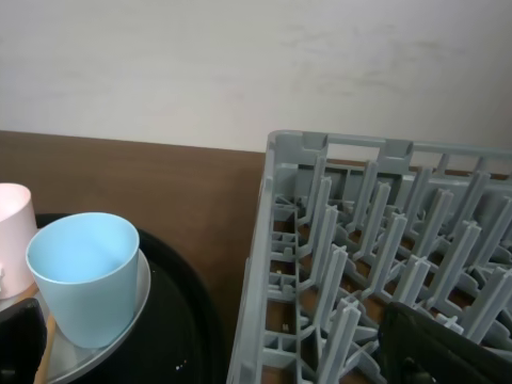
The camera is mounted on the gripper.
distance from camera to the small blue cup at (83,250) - 28 centimetres
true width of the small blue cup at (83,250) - 6 centimetres
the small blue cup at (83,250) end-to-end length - 10 centimetres
